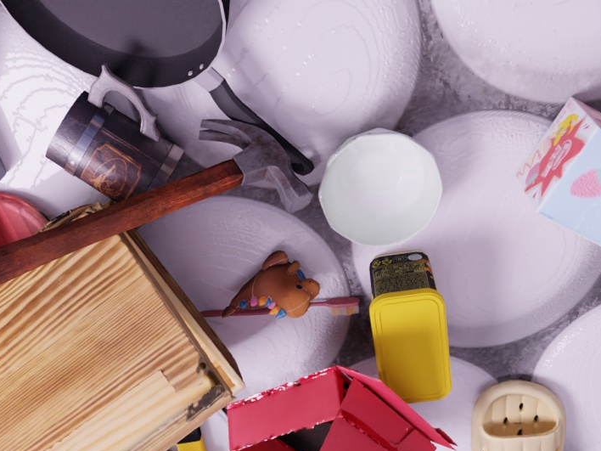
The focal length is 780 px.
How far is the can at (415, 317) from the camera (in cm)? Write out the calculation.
Edges: (402, 252), (418, 402)
Actual size across the view ≈ 15.9 cm
Size in pixels = √((418 - 402)² + (402 - 252)²) = 151 px
Depth = focal length · actual size / size in pixels = 780 · 15.9 / 151 = 82.1 cm
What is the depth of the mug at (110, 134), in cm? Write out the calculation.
Edges: (70, 108), (170, 180)
Actual size across the view ≈ 11.7 cm
Size in pixels = √((170 - 70)² + (180 - 108)²) = 123 px
Depth = focal length · actual size / size in pixels = 780 · 11.7 / 123 = 74.2 cm
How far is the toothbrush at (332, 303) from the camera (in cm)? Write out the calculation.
Edges: (200, 311), (359, 309)
Actual size across the view ≈ 17.8 cm
Size in pixels = √((359 - 200)² + (311 - 309)²) = 159 px
Depth = focal length · actual size / size in pixels = 780 · 17.8 / 159 = 87.3 cm
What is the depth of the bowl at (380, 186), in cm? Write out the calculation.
Edges: (318, 189), (442, 188)
Actual size across the view ≈ 12.1 cm
Size in pixels = √((442 - 318)² + (189 - 188)²) = 124 px
Depth = focal length · actual size / size in pixels = 780 · 12.1 / 124 = 76.1 cm
